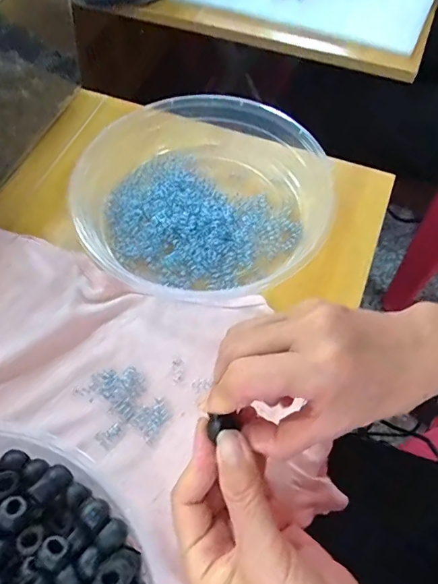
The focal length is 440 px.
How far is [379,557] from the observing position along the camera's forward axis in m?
0.38

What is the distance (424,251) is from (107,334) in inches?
28.59

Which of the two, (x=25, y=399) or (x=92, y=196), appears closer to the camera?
(x=25, y=399)

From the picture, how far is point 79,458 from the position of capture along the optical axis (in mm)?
285

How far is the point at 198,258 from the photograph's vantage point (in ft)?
1.15

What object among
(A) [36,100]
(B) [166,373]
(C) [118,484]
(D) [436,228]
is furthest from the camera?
(D) [436,228]

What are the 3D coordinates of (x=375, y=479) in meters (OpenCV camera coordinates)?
(0.144, 0.172, 0.409)

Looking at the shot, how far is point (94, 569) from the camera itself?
239 mm

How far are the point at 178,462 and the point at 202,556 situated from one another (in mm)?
66

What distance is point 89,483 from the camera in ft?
0.92

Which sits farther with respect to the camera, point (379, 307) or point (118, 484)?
point (379, 307)

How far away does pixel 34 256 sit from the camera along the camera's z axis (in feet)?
1.16

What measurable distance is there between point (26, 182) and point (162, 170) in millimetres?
132

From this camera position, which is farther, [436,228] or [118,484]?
[436,228]

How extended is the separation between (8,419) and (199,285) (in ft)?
0.53

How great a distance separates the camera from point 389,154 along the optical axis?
28.41 inches

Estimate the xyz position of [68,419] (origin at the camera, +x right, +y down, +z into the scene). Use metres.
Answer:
(-0.101, 0.086, 0.298)

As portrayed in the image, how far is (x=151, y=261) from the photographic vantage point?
1.155 ft

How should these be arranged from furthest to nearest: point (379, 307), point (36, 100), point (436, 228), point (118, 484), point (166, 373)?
point (379, 307)
point (436, 228)
point (36, 100)
point (166, 373)
point (118, 484)

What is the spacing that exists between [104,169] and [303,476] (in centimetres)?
28.8

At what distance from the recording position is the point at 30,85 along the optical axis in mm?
378

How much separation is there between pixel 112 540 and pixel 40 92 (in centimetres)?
35.9

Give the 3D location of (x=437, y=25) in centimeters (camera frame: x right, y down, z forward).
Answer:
(30.2, -36.7, 61.3)
